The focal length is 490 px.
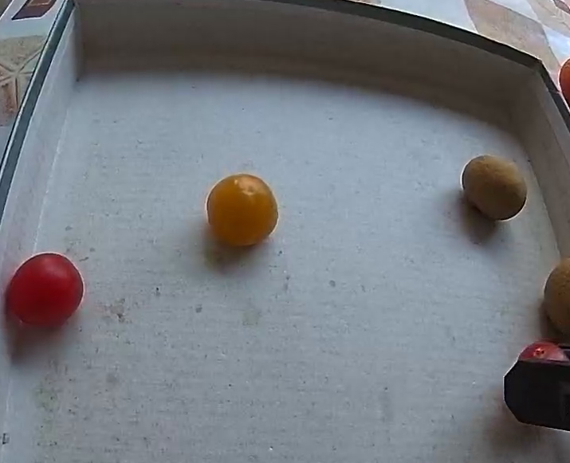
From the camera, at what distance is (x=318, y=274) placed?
15.6 centimetres

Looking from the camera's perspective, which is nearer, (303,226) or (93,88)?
(303,226)

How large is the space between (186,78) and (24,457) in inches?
6.05

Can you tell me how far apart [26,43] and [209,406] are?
0.623 feet

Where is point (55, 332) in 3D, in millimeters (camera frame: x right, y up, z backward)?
(-67, -28, -131)

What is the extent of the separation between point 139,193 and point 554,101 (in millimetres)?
184

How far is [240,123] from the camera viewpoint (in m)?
0.185

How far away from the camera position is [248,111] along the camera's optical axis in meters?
0.189

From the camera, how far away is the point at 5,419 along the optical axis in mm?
113

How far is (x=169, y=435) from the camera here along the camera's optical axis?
0.121m

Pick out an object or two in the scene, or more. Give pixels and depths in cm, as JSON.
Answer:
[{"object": "white tray", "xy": [350, 390], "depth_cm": 13.8}, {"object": "yellow tomato", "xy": [241, 209], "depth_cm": 14.4}, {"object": "small red tomato", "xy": [43, 290], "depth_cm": 12.0}]

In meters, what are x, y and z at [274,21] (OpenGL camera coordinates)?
(-0.001, 0.090, -0.197)

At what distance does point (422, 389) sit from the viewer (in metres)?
0.143

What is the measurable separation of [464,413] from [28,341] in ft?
0.447

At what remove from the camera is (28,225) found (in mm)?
138

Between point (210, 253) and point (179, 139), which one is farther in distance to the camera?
point (179, 139)

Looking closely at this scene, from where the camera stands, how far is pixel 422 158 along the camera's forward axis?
195 mm

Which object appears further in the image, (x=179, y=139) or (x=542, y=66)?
(x=542, y=66)
